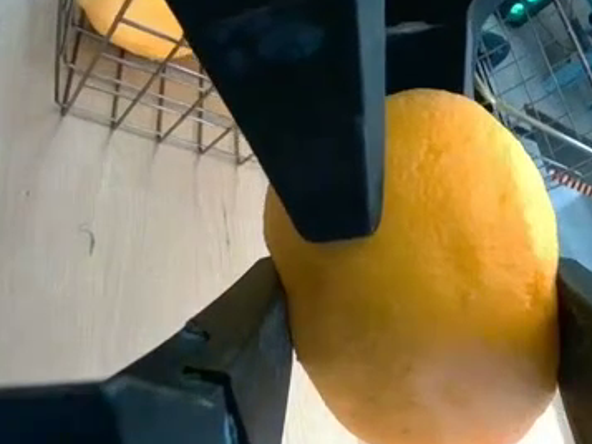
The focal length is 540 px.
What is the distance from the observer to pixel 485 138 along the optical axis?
3.33 inches

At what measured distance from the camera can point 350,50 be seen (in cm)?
6.7

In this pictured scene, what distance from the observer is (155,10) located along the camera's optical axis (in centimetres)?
30.9

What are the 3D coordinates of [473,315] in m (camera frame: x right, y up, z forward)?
(0.027, -0.014, 0.081)

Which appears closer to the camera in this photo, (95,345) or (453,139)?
(453,139)

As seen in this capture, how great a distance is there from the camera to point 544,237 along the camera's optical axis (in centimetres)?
8.3

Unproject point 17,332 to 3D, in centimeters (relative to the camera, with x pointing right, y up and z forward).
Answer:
(-11.3, -4.5, 23.8)

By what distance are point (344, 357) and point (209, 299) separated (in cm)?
21.2

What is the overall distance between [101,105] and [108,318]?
12.2 centimetres

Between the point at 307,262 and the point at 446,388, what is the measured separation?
0.030 m

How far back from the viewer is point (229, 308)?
86 millimetres

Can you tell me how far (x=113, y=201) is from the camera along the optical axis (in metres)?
0.288

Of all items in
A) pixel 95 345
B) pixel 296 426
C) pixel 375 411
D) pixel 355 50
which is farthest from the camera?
pixel 296 426

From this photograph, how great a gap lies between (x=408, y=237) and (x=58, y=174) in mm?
237

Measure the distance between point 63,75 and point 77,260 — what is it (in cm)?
10.7

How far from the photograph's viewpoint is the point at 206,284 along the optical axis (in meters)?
0.296

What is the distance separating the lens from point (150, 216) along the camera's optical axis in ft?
0.969

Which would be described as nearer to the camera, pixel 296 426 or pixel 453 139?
pixel 453 139

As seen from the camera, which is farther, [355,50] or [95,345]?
[95,345]

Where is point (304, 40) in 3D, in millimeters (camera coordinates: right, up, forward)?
(1, 23, 68)

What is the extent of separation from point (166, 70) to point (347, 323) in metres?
0.294

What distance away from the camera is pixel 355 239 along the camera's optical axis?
0.085 metres

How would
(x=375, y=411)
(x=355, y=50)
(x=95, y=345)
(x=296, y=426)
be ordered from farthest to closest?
1. (x=296, y=426)
2. (x=95, y=345)
3. (x=375, y=411)
4. (x=355, y=50)
